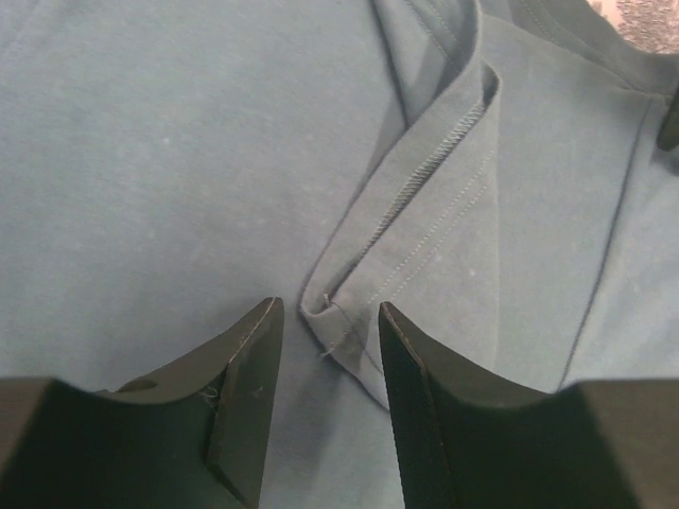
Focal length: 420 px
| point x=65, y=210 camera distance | 13.2 cm |
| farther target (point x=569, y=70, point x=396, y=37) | Point x=569, y=70 |
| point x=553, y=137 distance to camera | 20.7 cm |
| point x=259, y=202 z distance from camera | 15.4 cm |
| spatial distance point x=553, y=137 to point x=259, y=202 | 15.3 cm |
